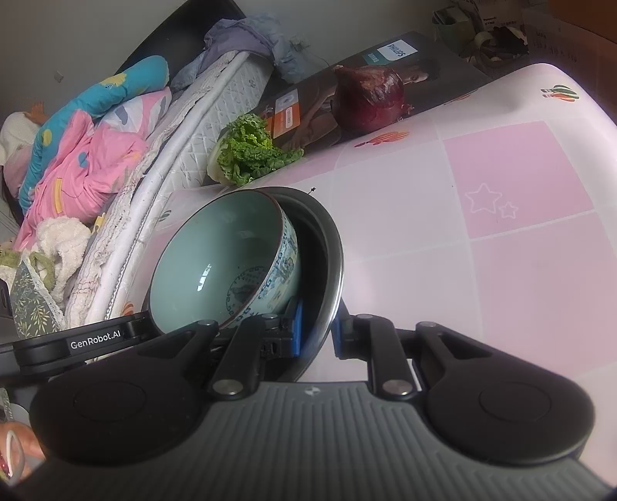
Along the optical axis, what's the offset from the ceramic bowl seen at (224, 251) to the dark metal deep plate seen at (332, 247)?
-5.4 cm, approximately.
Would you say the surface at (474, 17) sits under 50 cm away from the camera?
no
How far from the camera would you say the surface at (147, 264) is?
It's 38.5 cm away.
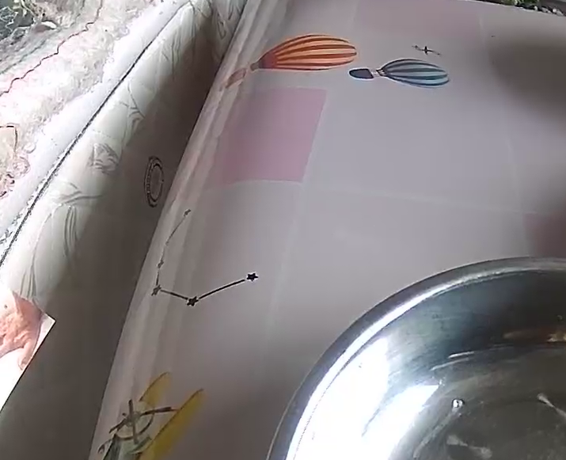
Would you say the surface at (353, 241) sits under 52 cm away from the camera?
yes
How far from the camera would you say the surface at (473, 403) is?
It's 16.1 cm away.
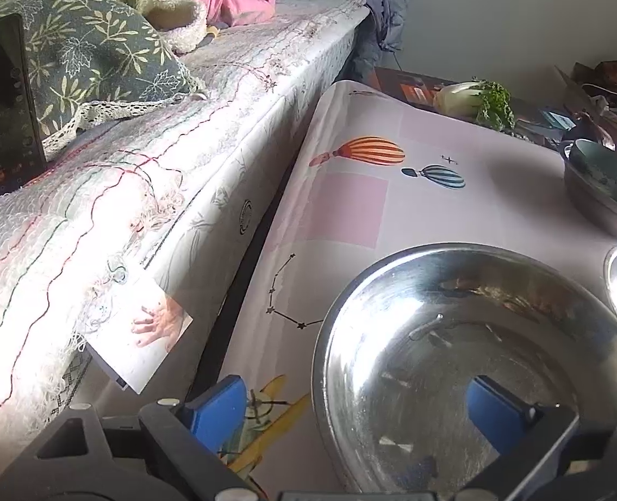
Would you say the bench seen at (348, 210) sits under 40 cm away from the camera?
yes
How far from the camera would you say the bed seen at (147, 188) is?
It's 20.3 cm away.
